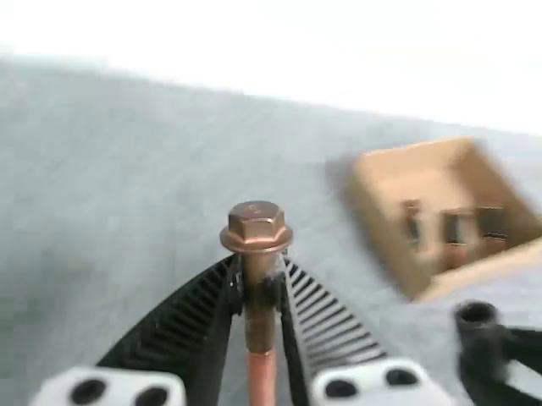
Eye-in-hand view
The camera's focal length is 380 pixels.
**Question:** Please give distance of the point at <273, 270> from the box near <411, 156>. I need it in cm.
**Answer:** 34.6 cm.

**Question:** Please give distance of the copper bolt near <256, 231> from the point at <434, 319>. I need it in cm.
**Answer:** 29.6 cm.

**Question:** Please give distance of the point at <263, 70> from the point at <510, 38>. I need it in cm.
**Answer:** 29.0 cm.

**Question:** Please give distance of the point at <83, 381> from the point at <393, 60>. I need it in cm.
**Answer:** 48.9 cm.

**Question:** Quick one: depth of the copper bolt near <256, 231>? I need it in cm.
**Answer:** 11.2 cm.

